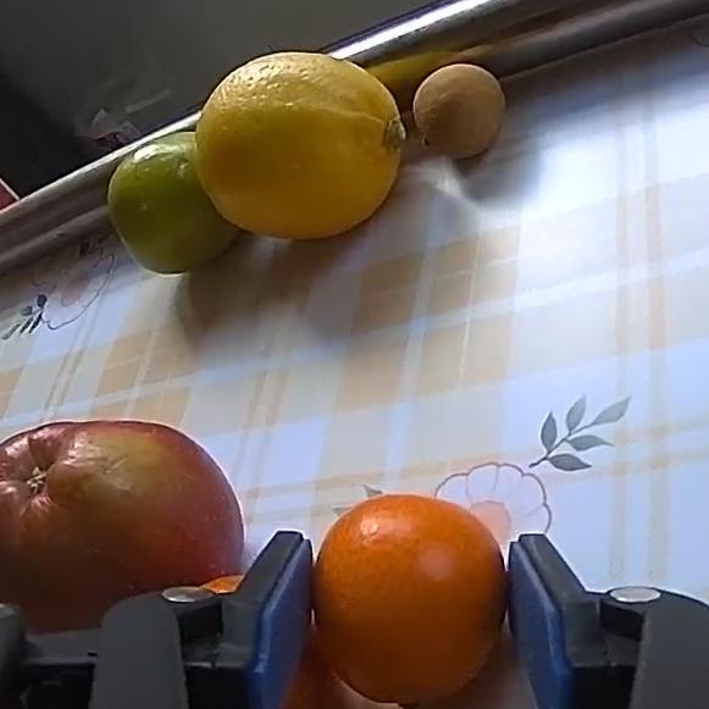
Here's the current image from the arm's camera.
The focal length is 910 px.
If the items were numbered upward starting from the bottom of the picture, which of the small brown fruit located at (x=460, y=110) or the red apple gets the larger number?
the small brown fruit

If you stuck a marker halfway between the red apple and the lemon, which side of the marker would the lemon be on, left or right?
right

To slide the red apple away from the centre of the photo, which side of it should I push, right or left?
right

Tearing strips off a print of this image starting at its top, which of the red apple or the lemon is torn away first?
the lemon

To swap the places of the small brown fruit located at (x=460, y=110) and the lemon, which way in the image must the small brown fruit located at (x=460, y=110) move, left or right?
left

